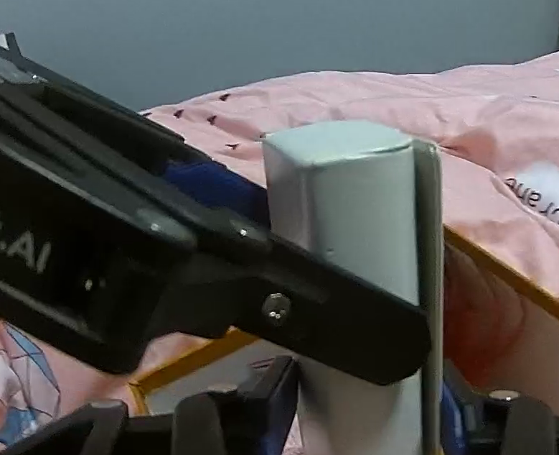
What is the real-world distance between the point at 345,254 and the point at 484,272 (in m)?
0.229

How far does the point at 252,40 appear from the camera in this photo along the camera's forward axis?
4.927ft

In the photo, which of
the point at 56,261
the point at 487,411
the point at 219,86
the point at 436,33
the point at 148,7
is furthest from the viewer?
the point at 436,33

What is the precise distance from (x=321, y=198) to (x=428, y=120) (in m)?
0.560

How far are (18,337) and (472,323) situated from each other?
28.9cm

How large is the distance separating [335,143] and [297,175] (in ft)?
0.037

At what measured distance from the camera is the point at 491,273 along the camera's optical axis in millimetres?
296

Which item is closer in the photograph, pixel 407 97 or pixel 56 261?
pixel 56 261

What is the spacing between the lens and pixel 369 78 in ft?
2.578

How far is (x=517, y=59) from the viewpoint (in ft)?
6.428

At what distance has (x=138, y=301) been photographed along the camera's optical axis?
2.54 inches

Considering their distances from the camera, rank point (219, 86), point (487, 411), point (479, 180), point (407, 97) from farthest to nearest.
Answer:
point (219, 86) > point (407, 97) > point (479, 180) > point (487, 411)

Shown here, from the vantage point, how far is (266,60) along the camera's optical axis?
1550 millimetres

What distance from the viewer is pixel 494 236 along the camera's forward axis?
44.5 centimetres

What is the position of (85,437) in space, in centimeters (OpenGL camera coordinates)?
(-3.4, -3.4, -8.2)

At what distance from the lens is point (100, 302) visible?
6.4 cm

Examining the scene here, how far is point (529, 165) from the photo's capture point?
1.754 ft

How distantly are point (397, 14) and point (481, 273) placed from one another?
154.5 cm

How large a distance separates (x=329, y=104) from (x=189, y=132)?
0.610 feet

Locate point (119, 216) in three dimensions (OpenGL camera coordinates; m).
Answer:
(-0.019, 0.001, -0.062)

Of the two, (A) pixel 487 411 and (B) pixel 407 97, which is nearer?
(A) pixel 487 411

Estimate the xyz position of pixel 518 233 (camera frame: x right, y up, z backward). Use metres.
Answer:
(0.210, -0.005, -0.443)

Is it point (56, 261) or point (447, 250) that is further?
point (447, 250)
